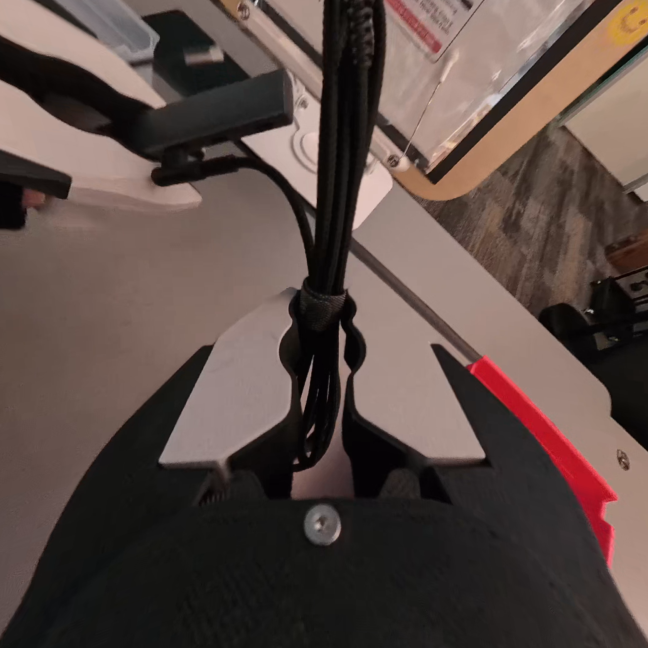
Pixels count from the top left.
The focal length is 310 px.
In the real scene, the wood-framed board near (x=518, y=70) and the grey table near (x=97, y=318) are separated by 414 mm, point to point.
Seen from the camera, the grey table near (x=97, y=318) lies at a depth of 279 mm.
From the viewpoint of this photo, point (x=331, y=90) is 77 mm away.
From the viewpoint of this photo, the wood-framed board near (x=518, y=70) is 240 mm away.
Of point (x=68, y=34) and point (x=636, y=393), the more distant from the viewpoint is point (x=636, y=393).
Point (x=600, y=222) is farther from the camera than point (x=414, y=264) by 2062 mm.
From the viewpoint of this photo, point (x=251, y=138) is 401 mm away.
